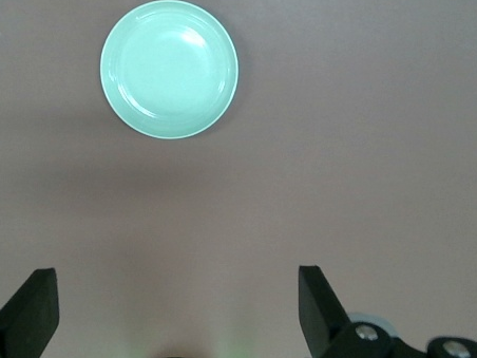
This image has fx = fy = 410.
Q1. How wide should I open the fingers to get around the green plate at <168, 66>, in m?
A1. about 0.197 m

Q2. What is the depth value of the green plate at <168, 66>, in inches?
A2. about 23.8 in

